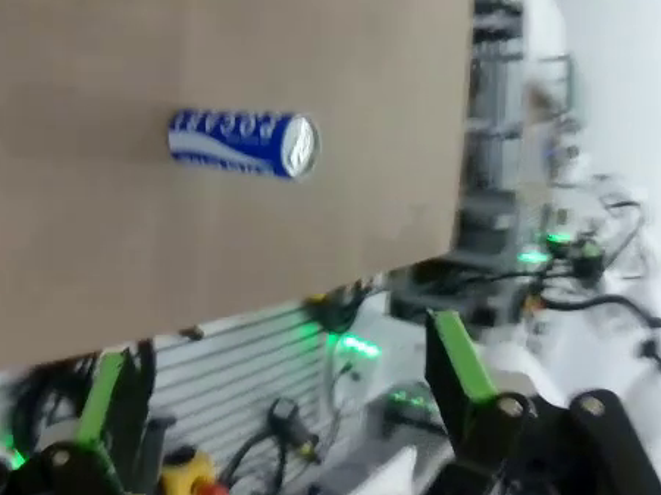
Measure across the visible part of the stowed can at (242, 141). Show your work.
Actual span ≈ 4.6 cm
Edges: (240, 171), (245, 112)
Apparent span = √((245 - 240)² + (171 - 112)²) = 59 px
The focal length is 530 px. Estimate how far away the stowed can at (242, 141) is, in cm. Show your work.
Distance from the camera = focal length × actual span / apparent span = 530 × 4.6 / 59 = 41.3 cm
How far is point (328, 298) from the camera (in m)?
0.96
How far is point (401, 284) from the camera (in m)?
3.07
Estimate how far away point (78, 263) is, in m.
0.42
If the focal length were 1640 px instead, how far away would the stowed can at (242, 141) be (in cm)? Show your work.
Distance from the camera = focal length × actual span / apparent span = 1640 × 4.6 / 59 = 127.9 cm
